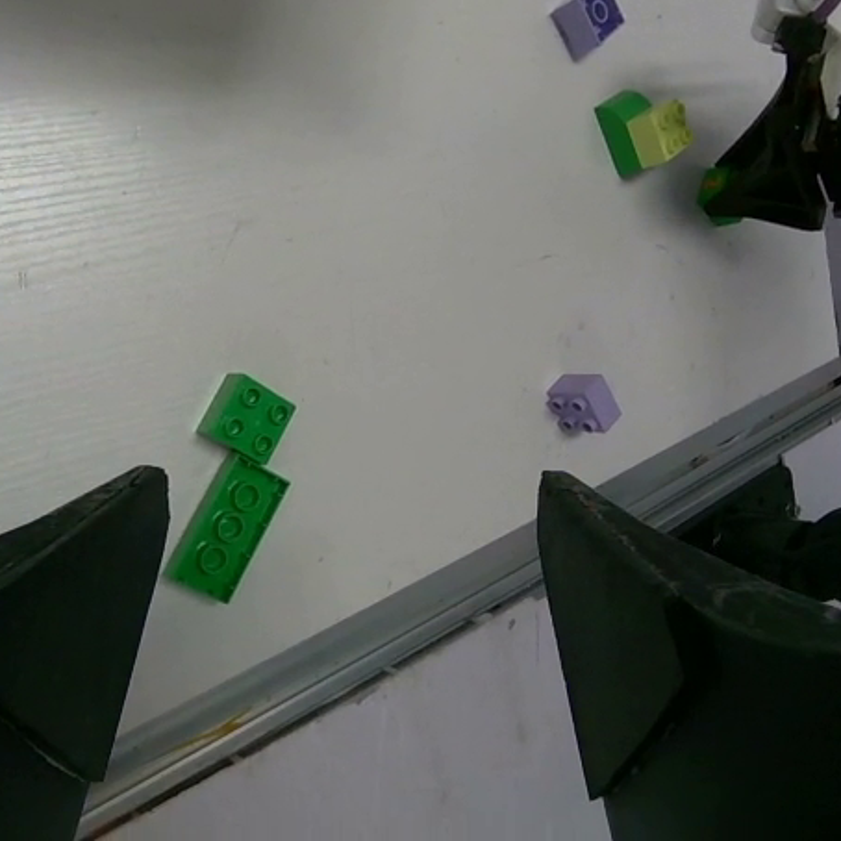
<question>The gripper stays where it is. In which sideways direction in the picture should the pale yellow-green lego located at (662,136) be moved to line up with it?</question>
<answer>left</answer>
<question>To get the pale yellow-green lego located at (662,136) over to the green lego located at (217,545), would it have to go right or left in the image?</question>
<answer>left</answer>
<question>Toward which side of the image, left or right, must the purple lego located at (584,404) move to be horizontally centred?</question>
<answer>left</answer>
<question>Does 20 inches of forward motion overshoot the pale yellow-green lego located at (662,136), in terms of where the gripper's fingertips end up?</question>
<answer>yes</answer>
